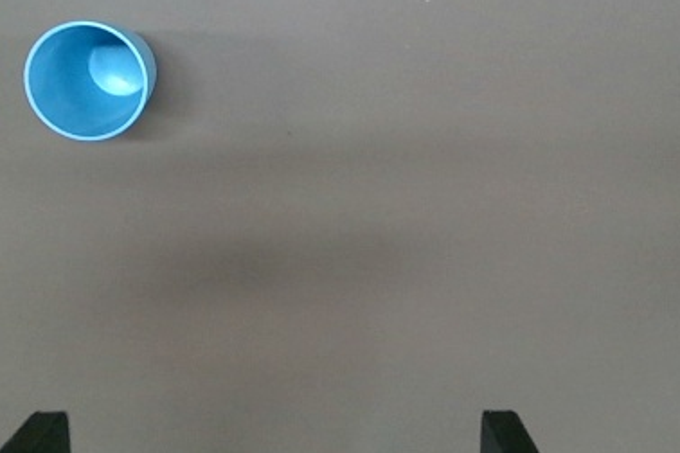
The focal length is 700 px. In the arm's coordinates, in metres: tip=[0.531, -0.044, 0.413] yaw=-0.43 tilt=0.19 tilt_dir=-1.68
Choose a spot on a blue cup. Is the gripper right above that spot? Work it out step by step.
Blue cup: pixel (87, 79)
Going straight down, the gripper lands at: (277, 104)
Offset right in the picture ~ -0.146 m
Offset up in the picture ~ 0.026 m
Picture right, in the arm's axes = (cos(yaw), sin(yaw)) = (cos(-0.43), sin(-0.43)) = (0.909, -0.417)
Picture up, in the arm's axes = (-sin(yaw), cos(yaw)) = (0.417, 0.909)
Move = offset right * picture right + offset up * picture up = -0.146 * (0.909, -0.417) + 0.026 * (0.417, 0.909) = (-0.122, 0.085) m
New position = tip + move = (0.531, -0.044) + (-0.122, 0.085) = (0.409, 0.041) m
Length of the move = sqrt((-0.122)**2 + 0.085**2) = 0.149 m
Lined up (within 0.02 m)? 0.149 >= 0.02, so no
